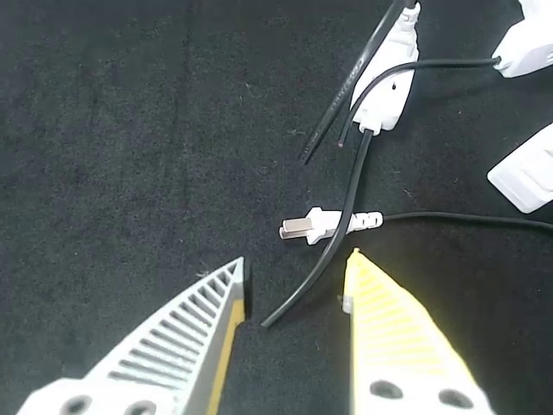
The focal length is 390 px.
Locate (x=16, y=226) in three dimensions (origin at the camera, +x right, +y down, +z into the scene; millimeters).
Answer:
(-137, 13, 216)

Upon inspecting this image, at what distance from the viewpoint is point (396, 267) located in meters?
0.20

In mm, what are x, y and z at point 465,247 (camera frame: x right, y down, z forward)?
(104, 24, 207)

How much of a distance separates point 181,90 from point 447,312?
0.637 feet

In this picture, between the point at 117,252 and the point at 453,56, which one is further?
the point at 453,56

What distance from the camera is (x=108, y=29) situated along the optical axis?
0.844 ft

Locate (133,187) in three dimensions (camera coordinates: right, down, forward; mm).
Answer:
(-75, -9, 221)

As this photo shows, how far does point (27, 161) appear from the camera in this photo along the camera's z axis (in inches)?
8.96

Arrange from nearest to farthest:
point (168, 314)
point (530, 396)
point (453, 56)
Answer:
point (168, 314), point (530, 396), point (453, 56)

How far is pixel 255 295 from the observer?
7.93 inches

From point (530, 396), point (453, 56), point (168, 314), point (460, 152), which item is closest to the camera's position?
point (168, 314)

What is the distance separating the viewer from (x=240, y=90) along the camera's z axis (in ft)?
0.79

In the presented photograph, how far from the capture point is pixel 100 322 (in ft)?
0.65

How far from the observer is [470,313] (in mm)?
197

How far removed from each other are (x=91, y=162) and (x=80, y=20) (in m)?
0.10

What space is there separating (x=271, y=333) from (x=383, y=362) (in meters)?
0.12

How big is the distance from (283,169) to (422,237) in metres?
0.08

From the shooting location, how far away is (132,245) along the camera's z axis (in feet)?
0.69

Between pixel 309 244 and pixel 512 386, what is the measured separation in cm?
11.6

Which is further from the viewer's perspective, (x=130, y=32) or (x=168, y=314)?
(x=130, y=32)

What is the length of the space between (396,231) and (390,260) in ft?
0.05

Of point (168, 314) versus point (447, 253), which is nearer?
point (168, 314)

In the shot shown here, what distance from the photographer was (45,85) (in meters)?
0.24
